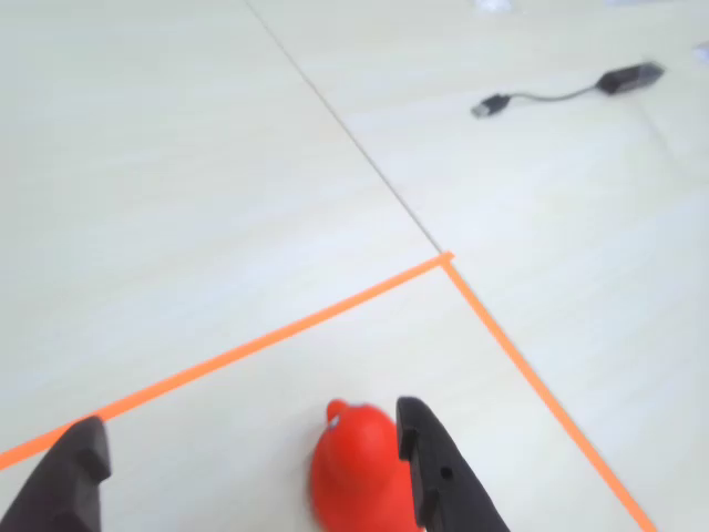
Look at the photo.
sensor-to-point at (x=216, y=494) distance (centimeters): 19.0
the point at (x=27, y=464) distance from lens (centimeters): 18.6
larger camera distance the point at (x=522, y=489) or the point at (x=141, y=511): point at (x=522, y=489)
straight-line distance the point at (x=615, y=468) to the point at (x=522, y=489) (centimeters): 6.7
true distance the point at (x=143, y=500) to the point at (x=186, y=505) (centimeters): 2.0
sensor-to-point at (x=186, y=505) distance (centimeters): 18.5
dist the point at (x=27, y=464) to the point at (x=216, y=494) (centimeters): 9.3
